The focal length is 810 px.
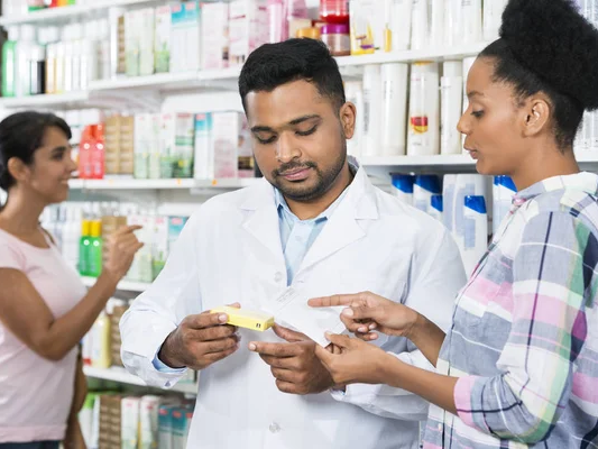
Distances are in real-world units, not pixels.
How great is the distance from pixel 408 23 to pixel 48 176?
1409 millimetres

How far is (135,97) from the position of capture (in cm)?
381

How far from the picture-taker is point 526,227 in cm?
119

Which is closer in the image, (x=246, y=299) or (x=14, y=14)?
(x=246, y=299)

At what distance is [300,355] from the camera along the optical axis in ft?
4.95

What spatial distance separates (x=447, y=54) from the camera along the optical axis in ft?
8.48

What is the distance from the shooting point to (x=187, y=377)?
133 inches

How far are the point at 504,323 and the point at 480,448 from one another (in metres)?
0.21

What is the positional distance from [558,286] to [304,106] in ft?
2.47

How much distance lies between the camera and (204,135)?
333 centimetres

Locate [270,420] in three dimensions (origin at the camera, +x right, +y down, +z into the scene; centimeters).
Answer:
(-6, 41, 171)

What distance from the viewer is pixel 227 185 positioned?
10.5ft

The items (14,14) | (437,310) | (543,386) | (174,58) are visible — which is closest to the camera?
(543,386)

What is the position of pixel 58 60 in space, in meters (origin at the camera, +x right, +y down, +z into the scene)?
(-1.17, -0.80, 3.94)

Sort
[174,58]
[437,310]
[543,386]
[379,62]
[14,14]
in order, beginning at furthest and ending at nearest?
[14,14] > [174,58] > [379,62] > [437,310] > [543,386]

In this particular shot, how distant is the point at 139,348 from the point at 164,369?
0.07 m

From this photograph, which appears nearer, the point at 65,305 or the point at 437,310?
the point at 437,310

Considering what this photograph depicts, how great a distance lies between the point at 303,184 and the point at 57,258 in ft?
5.00

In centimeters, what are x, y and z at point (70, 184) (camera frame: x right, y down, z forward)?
(-108, -19, 379)

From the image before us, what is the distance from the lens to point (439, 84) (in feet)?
8.87

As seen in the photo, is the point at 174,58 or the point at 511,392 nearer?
the point at 511,392

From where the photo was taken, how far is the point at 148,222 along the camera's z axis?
11.5ft

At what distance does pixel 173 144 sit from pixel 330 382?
6.64 ft
